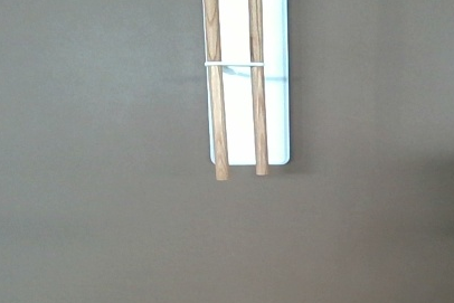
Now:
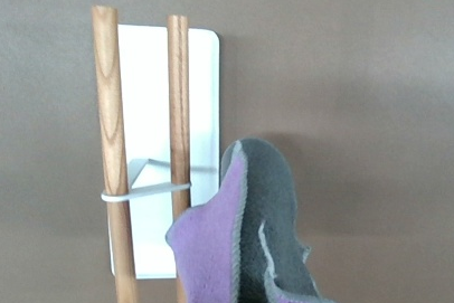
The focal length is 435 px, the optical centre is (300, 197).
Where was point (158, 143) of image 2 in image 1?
[244, 58]
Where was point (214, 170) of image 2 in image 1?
[285, 79]
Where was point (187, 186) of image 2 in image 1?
[261, 64]
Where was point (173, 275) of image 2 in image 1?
[255, 161]
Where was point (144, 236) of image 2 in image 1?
[234, 129]
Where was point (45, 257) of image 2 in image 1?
[165, 148]
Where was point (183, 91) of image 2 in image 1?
out of view
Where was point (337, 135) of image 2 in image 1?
[379, 47]
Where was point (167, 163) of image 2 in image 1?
[250, 73]
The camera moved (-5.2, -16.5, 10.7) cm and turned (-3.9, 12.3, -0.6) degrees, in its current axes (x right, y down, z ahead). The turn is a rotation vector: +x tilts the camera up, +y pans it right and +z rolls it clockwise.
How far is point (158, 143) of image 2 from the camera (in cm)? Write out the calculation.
Same point in image 1: (244, 58)
Lens distortion: small
Without the rotation = (244, 58) rotated by (3.9, -12.3, 0.6) degrees = (144, 15)
Shift in y = 15 - 143 = -128 px
Pixels from centre = 15 - 197 = -182 px
Depth = (focal length × move down - pixels from centre × move ahead) / shift = (435 × (-16.5) - (-182) × 10.7) / (-128) = (-7177.5 - (-1947.4)) / (-128) = -5230.1 / (-128) = 40.9 cm
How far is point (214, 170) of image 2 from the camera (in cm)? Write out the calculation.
Same point in image 1: (285, 79)
Lens distortion: small
Without the rotation = (285, 79) rotated by (3.9, -12.3, 0.6) degrees = (189, 42)
Shift in y = 42 - 170 = -128 px
Pixels from centre = 42 - 197 = -155 px
Depth = (focal length × move down - pixels from centre × move ahead) / shift = (435 × (-16.5) - (-155) × 10.7) / (-128) = (-7177.5 - (-1658.5)) / (-128) = -5519 / (-128) = 43.1 cm
